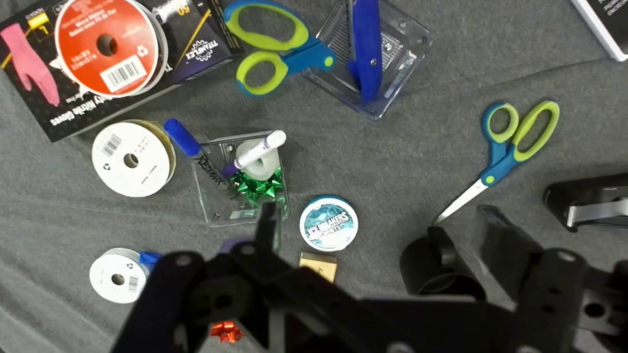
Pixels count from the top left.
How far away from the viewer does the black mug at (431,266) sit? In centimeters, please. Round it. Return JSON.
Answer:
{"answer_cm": 43}
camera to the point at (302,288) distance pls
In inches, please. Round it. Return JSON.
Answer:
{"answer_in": 4}
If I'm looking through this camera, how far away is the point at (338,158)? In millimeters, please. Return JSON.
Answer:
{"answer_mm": 471}
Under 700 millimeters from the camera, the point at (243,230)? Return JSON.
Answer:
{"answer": true}
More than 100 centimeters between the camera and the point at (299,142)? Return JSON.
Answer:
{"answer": false}
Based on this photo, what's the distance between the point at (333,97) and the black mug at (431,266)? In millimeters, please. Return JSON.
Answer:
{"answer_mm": 236}
